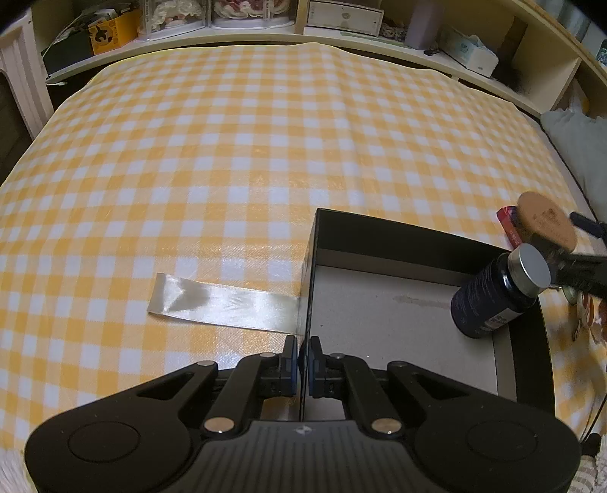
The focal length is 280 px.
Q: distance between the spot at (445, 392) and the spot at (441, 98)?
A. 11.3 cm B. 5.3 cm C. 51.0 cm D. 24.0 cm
C
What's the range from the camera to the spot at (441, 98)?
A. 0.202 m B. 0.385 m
B
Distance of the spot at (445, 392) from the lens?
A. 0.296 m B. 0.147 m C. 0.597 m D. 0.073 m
D
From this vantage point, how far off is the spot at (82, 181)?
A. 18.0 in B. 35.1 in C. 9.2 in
C
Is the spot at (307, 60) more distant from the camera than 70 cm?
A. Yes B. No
B
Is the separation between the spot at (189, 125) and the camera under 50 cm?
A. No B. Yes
B
